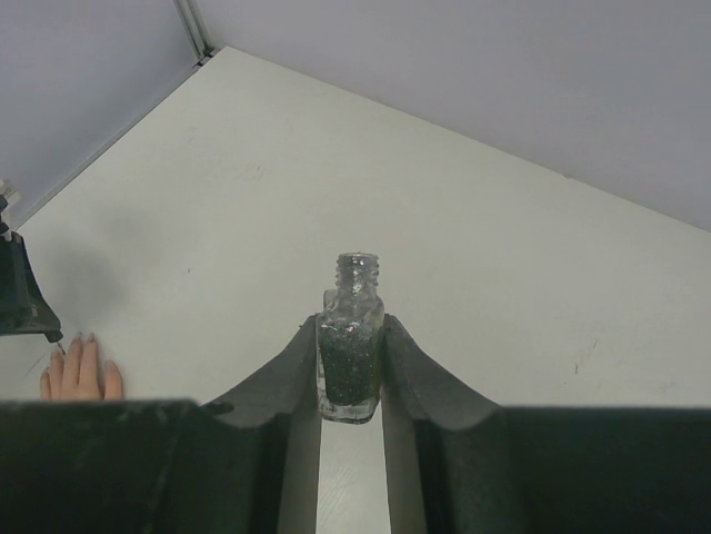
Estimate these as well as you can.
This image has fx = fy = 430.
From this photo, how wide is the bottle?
Approximately 1.8cm
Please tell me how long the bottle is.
Approximately 4.7cm
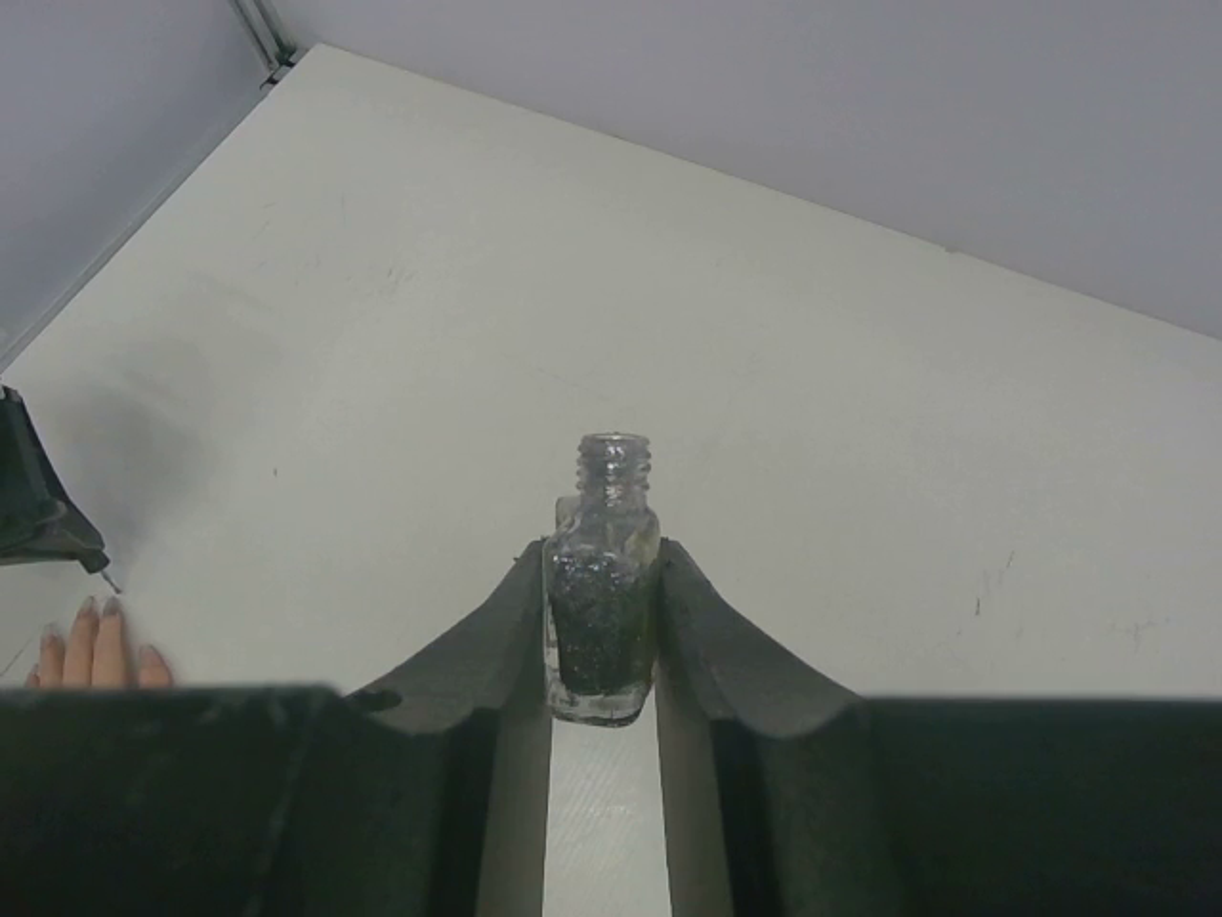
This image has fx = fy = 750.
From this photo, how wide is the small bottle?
Approximately 1.8cm
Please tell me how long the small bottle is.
Approximately 4.6cm
